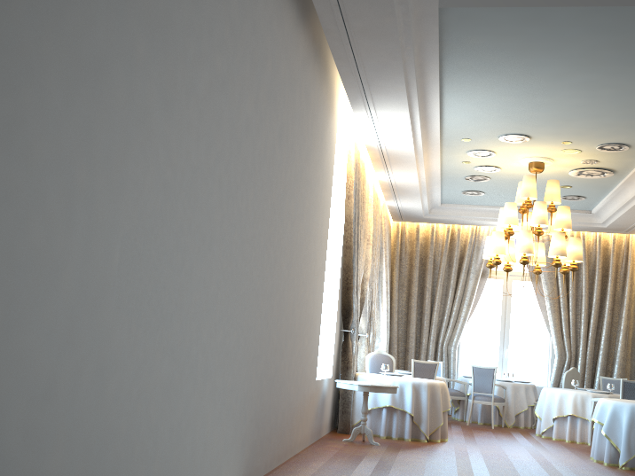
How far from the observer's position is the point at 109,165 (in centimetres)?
340

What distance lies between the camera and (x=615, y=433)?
10.4 meters

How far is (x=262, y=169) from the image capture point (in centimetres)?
618

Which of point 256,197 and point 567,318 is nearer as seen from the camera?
point 256,197

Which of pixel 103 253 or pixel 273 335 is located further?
pixel 273 335

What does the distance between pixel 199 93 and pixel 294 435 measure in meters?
4.82

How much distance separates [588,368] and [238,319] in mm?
12439

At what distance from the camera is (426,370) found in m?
13.0

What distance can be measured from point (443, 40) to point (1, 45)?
239 inches

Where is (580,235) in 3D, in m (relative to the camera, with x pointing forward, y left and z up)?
(16.94, -5.50, 0.05)

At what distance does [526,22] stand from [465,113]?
289 centimetres

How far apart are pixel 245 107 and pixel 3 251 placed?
3.18 metres

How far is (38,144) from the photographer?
9.18 ft

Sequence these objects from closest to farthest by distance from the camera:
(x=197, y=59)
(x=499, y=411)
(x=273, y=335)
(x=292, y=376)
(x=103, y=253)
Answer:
1. (x=103, y=253)
2. (x=197, y=59)
3. (x=273, y=335)
4. (x=292, y=376)
5. (x=499, y=411)

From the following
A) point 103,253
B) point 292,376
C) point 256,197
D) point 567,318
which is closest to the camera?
point 103,253

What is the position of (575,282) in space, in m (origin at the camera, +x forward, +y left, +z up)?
(16.74, -5.34, -0.93)

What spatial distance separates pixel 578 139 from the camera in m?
11.1

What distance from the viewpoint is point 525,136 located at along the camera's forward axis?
1109 cm

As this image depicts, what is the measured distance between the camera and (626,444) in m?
10.2

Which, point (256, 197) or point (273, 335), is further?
point (273, 335)

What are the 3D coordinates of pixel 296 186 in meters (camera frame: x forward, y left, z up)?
(7.60, 0.20, 0.50)

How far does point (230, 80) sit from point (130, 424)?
2402 millimetres

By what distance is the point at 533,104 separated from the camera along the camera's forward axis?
975 cm
